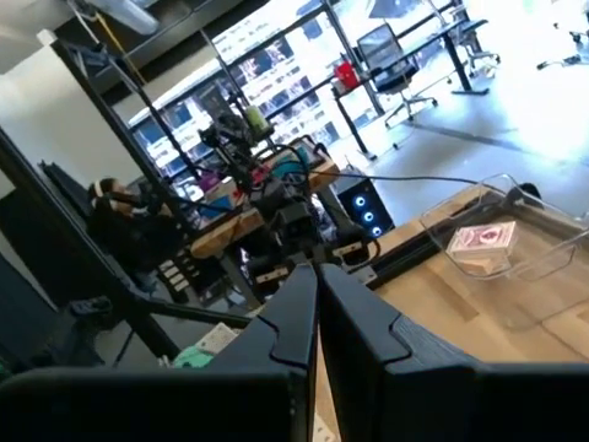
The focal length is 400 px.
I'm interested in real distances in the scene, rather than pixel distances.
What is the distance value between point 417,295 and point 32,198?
69.0 cm

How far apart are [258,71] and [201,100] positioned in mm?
744

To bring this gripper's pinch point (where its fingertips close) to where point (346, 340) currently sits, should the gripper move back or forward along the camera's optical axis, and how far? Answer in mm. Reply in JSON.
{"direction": "back", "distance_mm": 32}

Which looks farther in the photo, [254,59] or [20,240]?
[254,59]

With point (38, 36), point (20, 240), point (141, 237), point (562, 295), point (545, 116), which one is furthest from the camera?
point (38, 36)

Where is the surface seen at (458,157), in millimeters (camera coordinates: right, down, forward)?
(1374, -530, 3375)

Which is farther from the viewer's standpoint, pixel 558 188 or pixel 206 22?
pixel 206 22

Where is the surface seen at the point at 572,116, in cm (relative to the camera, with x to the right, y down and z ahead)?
(204.0, -77.0, 295.1)

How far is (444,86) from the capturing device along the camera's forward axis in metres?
4.922

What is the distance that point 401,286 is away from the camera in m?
0.770

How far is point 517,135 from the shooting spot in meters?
3.160

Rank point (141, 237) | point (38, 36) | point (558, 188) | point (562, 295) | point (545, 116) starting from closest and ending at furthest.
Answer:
point (562, 295) < point (141, 237) < point (558, 188) < point (545, 116) < point (38, 36)

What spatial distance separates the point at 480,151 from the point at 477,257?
2927 millimetres

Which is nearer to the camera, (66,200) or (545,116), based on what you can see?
(545,116)

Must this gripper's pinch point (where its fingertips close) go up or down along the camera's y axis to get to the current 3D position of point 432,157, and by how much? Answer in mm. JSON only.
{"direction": "up", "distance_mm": 594}

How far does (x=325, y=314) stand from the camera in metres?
0.094

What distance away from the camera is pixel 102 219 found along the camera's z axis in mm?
2038

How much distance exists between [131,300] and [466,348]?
22.82 inches

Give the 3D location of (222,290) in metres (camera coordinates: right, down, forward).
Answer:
(-0.397, 0.383, 2.195)

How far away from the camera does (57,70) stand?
385.2 centimetres

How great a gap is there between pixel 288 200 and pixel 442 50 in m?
4.974

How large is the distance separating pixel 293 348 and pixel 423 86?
532.9 cm

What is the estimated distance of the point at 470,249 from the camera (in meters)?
0.647

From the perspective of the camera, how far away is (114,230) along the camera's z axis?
6.536 feet

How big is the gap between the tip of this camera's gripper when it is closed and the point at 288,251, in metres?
0.502

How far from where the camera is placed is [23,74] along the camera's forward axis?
151.23 inches

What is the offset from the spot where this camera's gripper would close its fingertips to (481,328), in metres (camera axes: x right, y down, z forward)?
(0.264, 0.138, 0.474)
